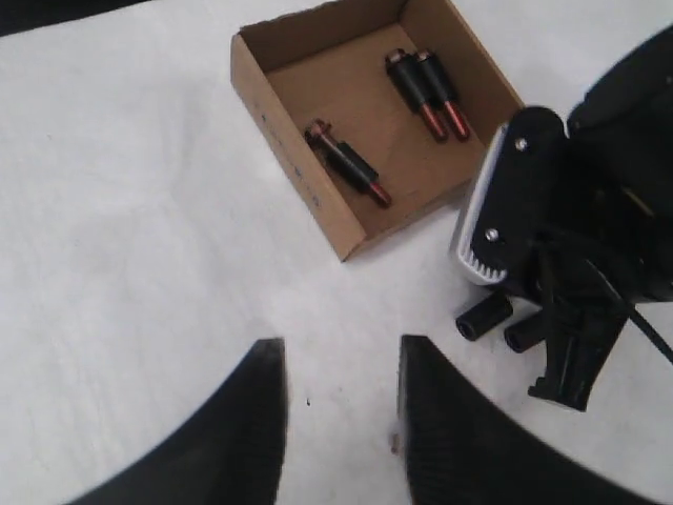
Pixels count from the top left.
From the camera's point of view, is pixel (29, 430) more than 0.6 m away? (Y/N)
N
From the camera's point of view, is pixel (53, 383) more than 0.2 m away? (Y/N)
Y
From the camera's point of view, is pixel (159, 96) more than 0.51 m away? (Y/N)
N
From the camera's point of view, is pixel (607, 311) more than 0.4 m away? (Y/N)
N
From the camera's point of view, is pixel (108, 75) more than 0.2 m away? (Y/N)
Y
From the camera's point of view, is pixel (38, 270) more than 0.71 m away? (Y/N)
N
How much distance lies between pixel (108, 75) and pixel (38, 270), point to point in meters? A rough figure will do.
About 0.13 m, straight-line.
